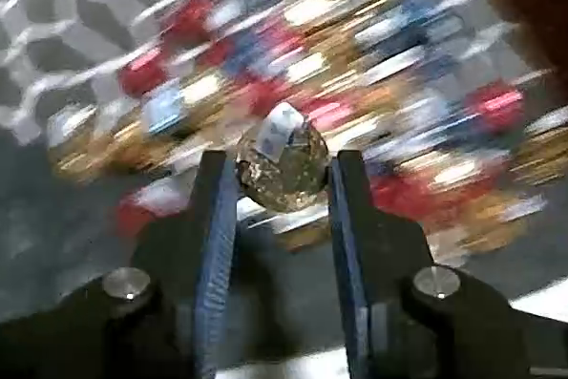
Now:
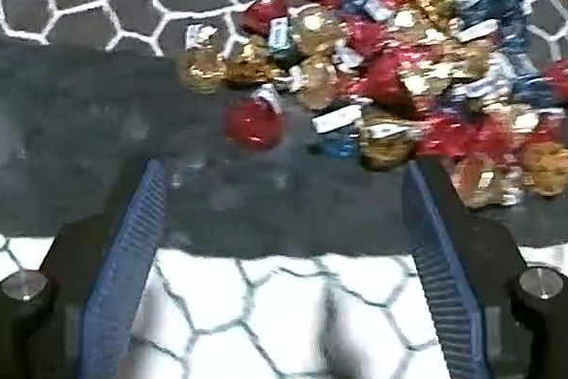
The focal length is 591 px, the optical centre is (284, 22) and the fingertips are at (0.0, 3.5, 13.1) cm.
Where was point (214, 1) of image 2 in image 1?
[84, 62]
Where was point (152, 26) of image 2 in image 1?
[17, 102]
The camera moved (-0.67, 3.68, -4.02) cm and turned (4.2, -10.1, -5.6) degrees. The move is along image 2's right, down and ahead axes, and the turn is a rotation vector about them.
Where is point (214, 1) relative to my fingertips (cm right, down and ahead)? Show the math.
In image 1: (84, 62)
Lens distortion: small
Without the rotation = (84, 62) rotated by (-4.2, 10.1, 5.6) degrees = (189, 89)
Parallax in y = 89 - 1 = 88 px
Pixels from centre = 89 - 22 = 67 px
Depth = (focal length × move down - pixels from centre × move ahead) / parallax = (591 × 3.68 - 67 × (-4.02)) / 88 = (2174.88 - (-269.34)) / 88 = 2444.22 / 88 = 27.8 cm
Right of the camera = (x - centre x) × depth / focal length = (214 - 284) × 27.8 / 591 = -3.3 cm
Down from the camera = (y - centre y) × depth / focal length = (1 - 22) × 27.8 / 591 = -1.0 cm
From the fingertips = (right, down, depth) - fingertips = (-3.3, -1.0, 27.8) - (0.0, 3.5, 13.1) = (-3.3, -4.5, 14.7) cm
Between the fingers? no
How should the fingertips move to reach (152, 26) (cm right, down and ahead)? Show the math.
In image 1: (17, 102)
Lens distortion: large, but it has little effect on this depth
Without the rotation = (17, 102) rotated by (-4.2, 10.1, 5.6) degrees = (124, 120)
Parallax in y = 120 - 26 = 94 px
Pixels from centre = 120 - 22 = 98 px
Depth = (focal length × move down - pixels from centre × move ahead) / parallax = (591 × 3.68 - 98 × (-4.02)) / 94 = (2174.88 - (-393.96)) / 94 = 2568.84 / 94 = 27.3 cm
Right of the camera = (x - centre x) × depth / focal length = (152 - 284) × 27.3 / 591 = -6.1 cm
Down from the camera = (y - centre y) × depth / focal length = (26 - 22) × 27.3 / 591 = 0.2 cm
From the fingertips = (right, down, depth) - fingertips = (-6.1, 0.2, 27.3) - (0.0, 3.5, 13.1) = (-6.1, -3.3, 14.2) cm
Between the fingers? no
